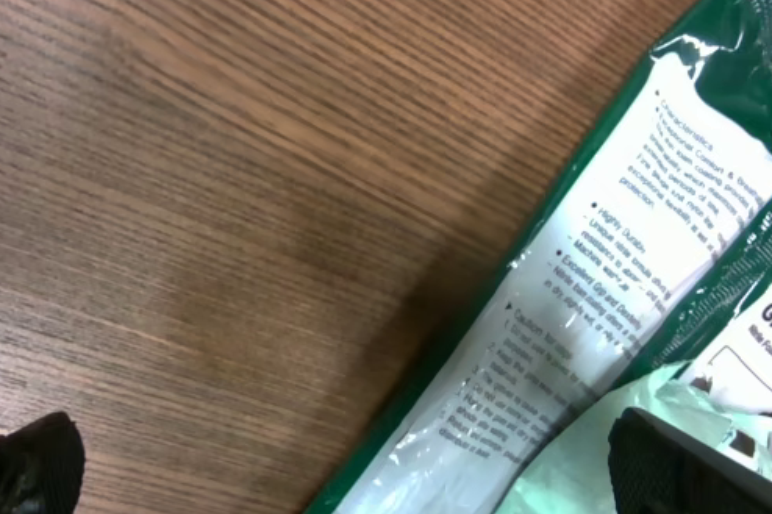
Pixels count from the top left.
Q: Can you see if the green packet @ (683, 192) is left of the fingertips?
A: nope
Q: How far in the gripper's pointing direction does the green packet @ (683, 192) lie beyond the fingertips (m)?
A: About 0.068 metres along the axis.
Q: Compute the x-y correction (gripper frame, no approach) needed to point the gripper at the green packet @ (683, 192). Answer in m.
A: Move the gripper 0.096 metres to the right and 0.027 metres up.
